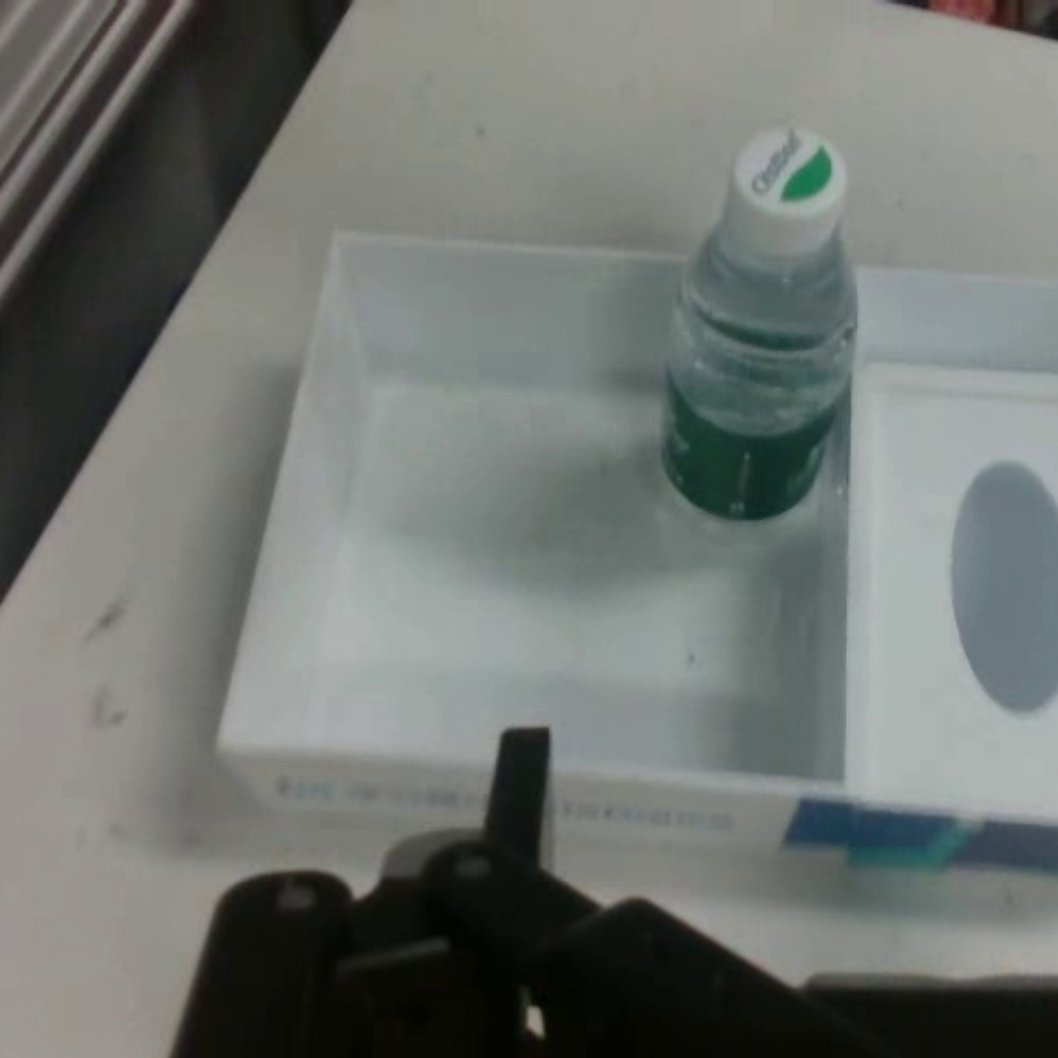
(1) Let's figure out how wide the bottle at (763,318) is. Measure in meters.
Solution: 0.057 m
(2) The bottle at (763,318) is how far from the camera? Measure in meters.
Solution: 0.412 m
